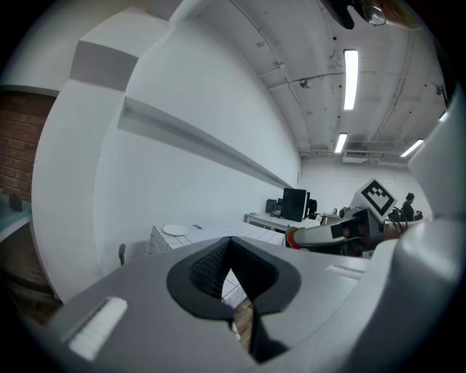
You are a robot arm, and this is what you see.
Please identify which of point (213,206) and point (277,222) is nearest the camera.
Point (213,206)
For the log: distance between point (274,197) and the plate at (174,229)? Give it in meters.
2.17 m
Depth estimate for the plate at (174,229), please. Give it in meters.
0.59 m
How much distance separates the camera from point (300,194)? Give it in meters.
1.41 m
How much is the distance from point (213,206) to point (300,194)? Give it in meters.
1.21 m
